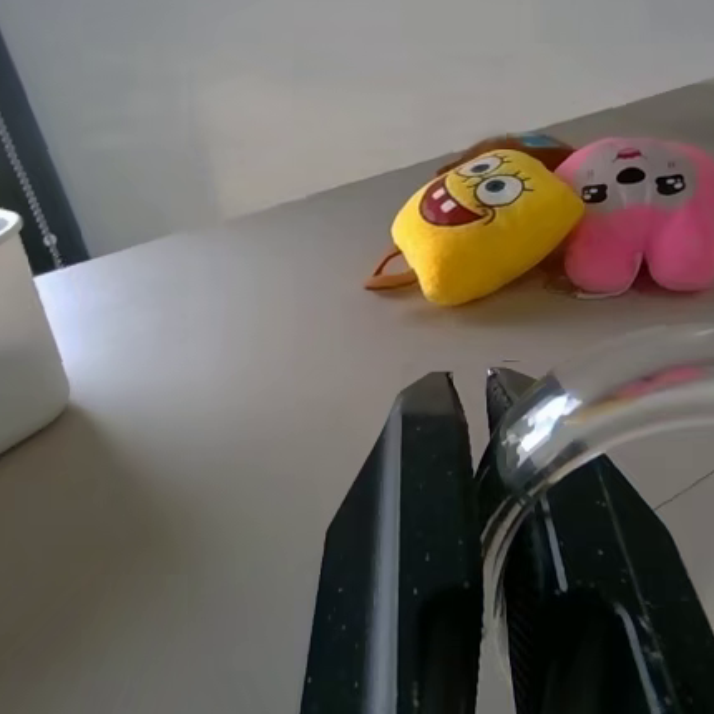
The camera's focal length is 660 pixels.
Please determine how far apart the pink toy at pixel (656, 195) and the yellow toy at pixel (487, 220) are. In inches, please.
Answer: From the pink toy at pixel (656, 195) to the yellow toy at pixel (487, 220) it is 3.3 inches.
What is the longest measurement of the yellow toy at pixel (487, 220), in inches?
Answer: The physical length of the yellow toy at pixel (487, 220) comes to roughly 4.4 inches.
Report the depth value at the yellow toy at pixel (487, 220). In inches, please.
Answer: Seen from the camera, the yellow toy at pixel (487, 220) lies at a depth of 12.4 inches.
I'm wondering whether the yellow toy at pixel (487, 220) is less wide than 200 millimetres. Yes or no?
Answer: yes
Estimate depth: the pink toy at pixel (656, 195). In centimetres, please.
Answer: Measured from the camera, the pink toy at pixel (656, 195) is 31.8 centimetres away.
